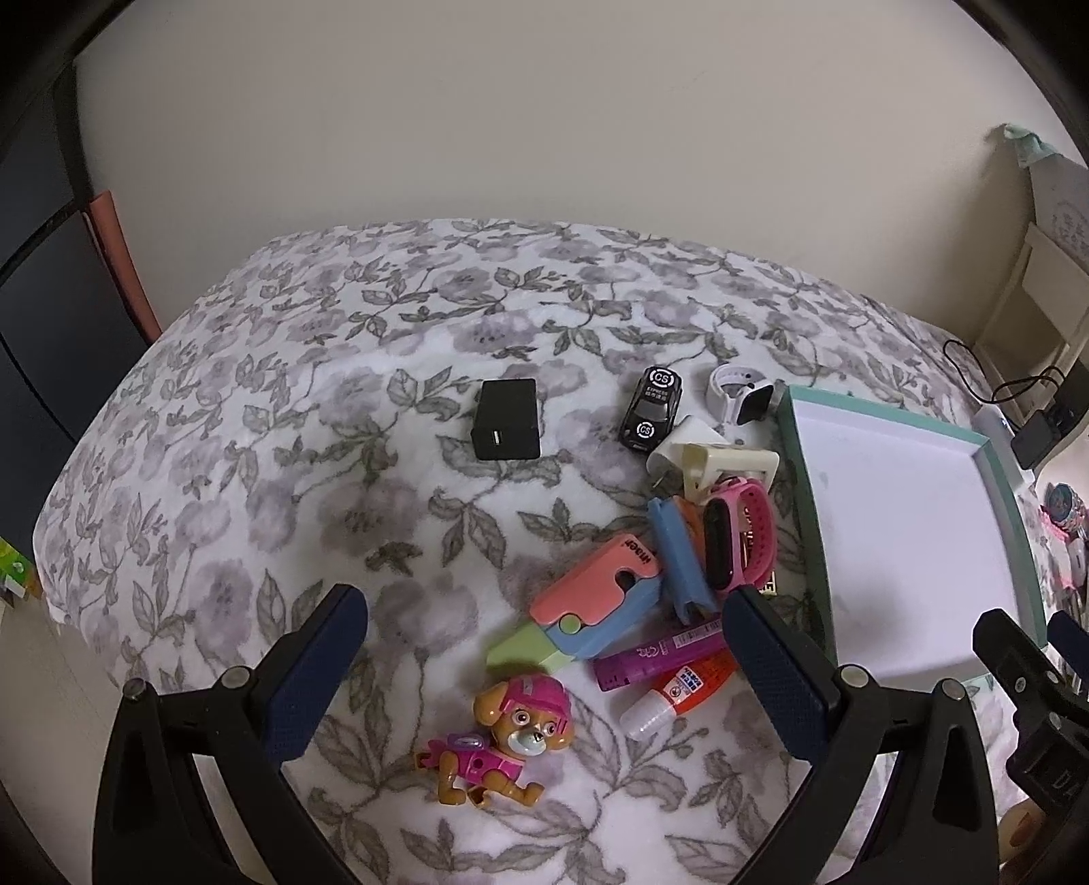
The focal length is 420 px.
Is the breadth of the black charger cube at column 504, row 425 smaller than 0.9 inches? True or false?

false

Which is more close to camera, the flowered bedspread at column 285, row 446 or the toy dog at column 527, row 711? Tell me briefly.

The toy dog, it seems.

